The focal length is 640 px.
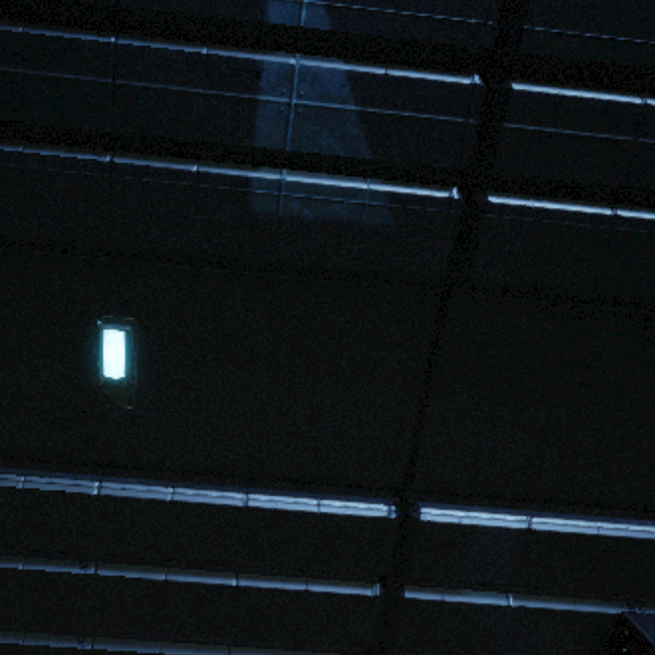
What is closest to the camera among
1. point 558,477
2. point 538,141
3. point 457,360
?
point 538,141

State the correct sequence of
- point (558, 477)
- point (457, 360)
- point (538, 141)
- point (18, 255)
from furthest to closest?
1. point (558, 477)
2. point (457, 360)
3. point (538, 141)
4. point (18, 255)

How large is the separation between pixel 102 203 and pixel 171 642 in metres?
4.73

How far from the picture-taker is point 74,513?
6012 mm

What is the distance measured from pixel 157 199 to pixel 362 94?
1945 millimetres

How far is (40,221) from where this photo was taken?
539cm

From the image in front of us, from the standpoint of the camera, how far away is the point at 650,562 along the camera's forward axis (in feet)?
23.5

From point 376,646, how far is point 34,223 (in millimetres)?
5929

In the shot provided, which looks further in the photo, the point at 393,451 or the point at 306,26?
the point at 393,451

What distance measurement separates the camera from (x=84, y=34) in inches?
205

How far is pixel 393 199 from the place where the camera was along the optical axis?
5877 mm

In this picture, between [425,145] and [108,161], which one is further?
[425,145]

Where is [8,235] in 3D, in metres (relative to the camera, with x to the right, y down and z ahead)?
(-2.85, -0.82, 5.40)

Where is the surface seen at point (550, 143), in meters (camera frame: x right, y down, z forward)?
(1.87, -1.55, 6.00)

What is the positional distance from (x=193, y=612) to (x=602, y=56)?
21.2ft

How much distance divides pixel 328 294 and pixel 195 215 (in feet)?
4.81

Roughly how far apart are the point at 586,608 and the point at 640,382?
2.55 meters

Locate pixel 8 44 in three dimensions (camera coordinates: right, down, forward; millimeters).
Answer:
(-2619, -2296, 5080)

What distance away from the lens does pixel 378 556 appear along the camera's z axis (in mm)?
6654

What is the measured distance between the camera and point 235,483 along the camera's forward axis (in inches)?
258

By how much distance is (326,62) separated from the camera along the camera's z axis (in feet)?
18.3

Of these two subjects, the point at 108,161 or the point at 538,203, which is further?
the point at 538,203

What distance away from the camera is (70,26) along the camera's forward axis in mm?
5323
